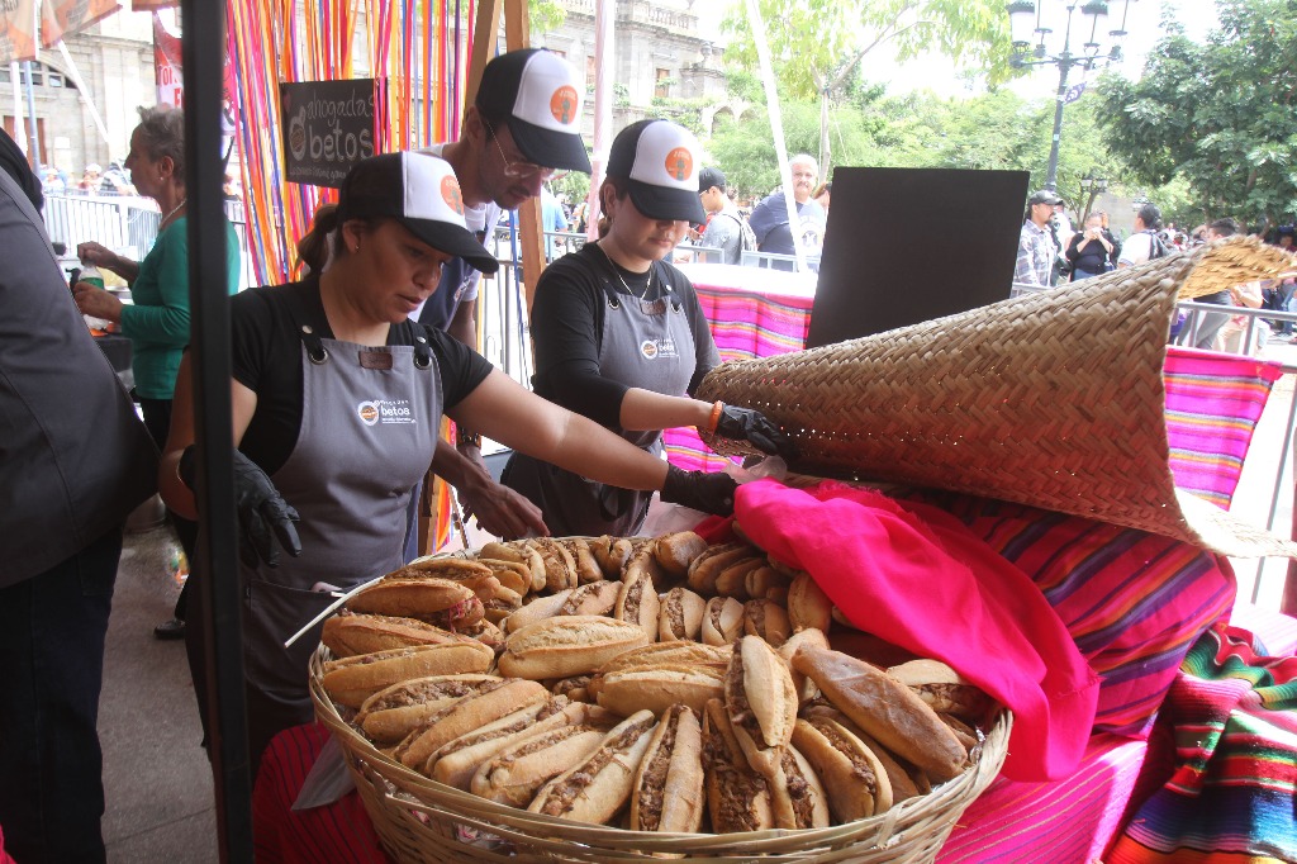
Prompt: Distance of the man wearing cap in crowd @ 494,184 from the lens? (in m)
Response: It's 2.4 m away.

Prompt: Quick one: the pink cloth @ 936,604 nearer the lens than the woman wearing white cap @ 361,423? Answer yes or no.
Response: Yes

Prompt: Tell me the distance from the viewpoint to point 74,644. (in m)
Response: It's 1.8 m away.

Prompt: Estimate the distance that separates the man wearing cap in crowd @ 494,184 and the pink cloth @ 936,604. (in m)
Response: The distance is about 1.4 m.

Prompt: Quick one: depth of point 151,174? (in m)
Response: 3.0 m, roughly.

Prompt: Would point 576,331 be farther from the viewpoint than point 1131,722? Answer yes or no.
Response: Yes

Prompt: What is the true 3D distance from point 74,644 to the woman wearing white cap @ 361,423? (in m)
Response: My estimate is 0.6 m.

